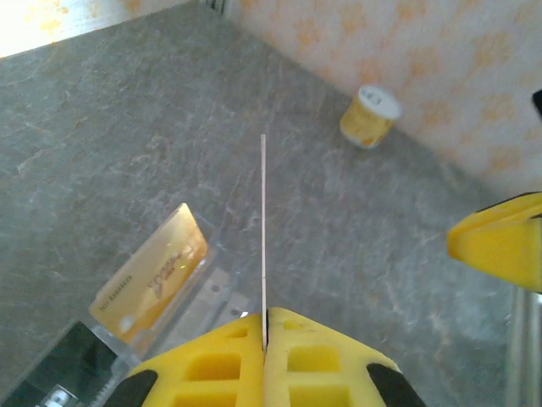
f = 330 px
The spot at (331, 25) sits 60.4 cm from the camera.
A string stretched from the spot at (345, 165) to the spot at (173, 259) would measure 33.0 cm.
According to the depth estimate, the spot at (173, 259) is 23.1 cm from the camera.
